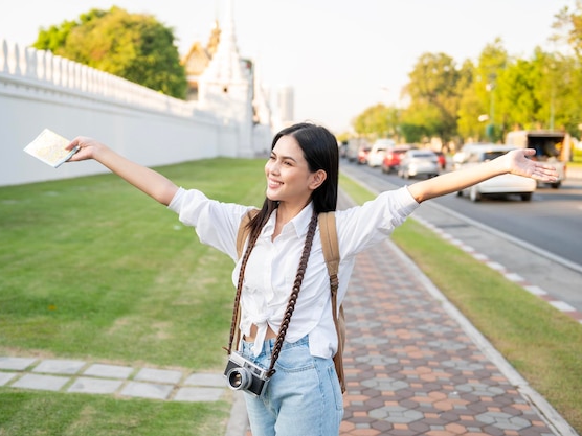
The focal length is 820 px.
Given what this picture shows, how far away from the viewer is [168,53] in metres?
76.1

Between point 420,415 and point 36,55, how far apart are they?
20.6 m

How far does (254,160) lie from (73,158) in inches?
2065

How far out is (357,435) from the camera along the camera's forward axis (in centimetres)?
490

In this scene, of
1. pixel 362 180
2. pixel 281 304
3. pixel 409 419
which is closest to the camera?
pixel 281 304

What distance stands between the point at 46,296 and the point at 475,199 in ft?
60.2

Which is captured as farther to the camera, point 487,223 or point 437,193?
point 487,223

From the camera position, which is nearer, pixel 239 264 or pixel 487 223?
pixel 239 264

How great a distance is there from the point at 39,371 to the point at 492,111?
6721cm

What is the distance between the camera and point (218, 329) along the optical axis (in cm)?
732

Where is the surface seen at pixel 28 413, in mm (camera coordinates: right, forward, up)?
(-1579, 4920, -1179)

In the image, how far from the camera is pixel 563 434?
4944 mm

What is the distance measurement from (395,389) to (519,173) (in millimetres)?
3211

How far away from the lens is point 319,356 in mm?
2828

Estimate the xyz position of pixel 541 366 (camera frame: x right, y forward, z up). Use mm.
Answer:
(1992, 6495, -1181)

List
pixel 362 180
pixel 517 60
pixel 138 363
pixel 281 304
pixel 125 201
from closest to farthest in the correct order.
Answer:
pixel 281 304
pixel 138 363
pixel 125 201
pixel 362 180
pixel 517 60

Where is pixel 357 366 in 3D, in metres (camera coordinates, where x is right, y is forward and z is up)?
(0.52, 6.42, -1.17)

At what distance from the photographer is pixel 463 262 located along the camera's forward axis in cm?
1207

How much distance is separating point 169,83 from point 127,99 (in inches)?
1694

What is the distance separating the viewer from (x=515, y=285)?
10207mm

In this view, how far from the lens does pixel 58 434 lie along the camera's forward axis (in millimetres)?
4635

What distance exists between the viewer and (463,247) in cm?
1412

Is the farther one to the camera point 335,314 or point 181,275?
point 181,275
